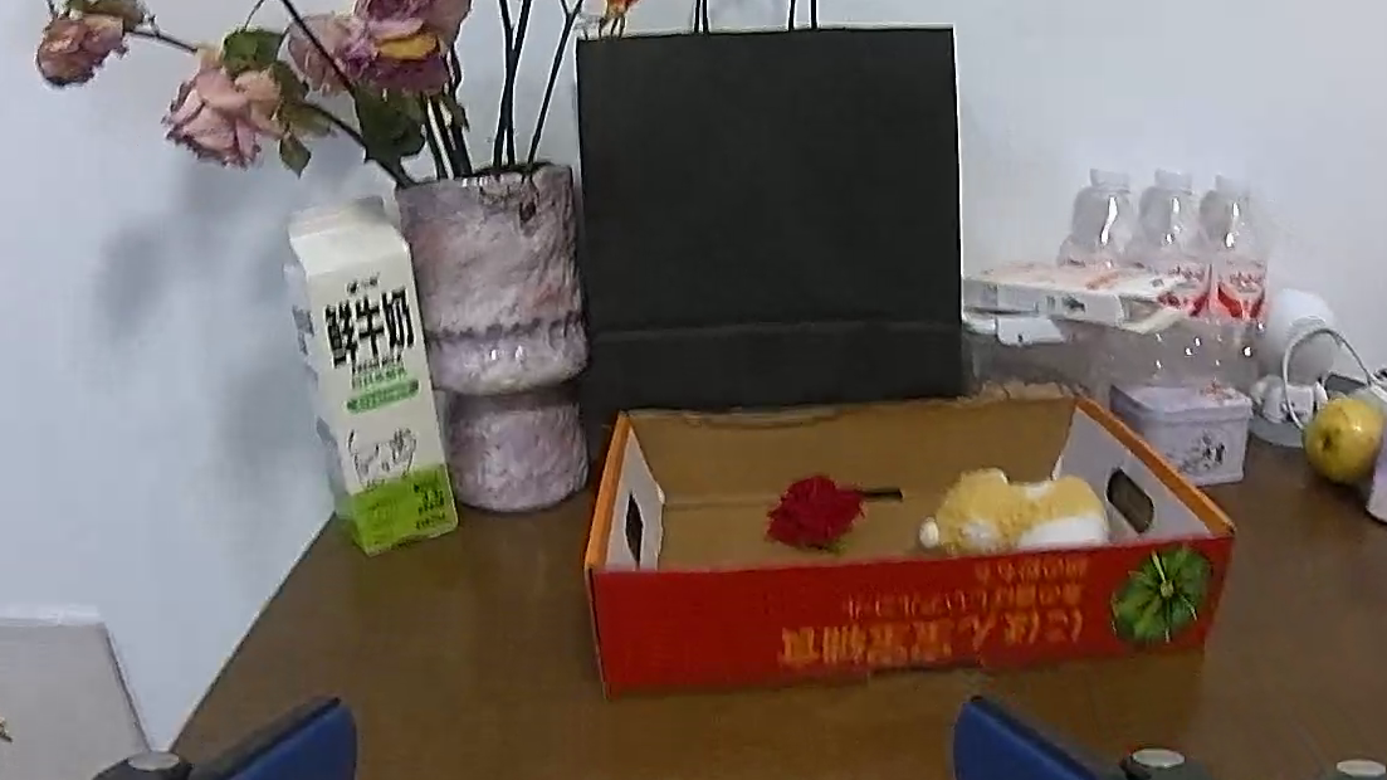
3 cm of clearance, enough for the milk carton?
(a) Yes
(b) No
-> b
length the milk carton please
(a) 23.5 cm
(b) 14.6 cm
-> a
I'd like to know which is nearer the camera: the milk carton or the brown table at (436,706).
(a) the milk carton
(b) the brown table
-> b
Say which is nearer to the lens: the low red cardboard box or the black paper bag.
(a) the low red cardboard box
(b) the black paper bag
-> a
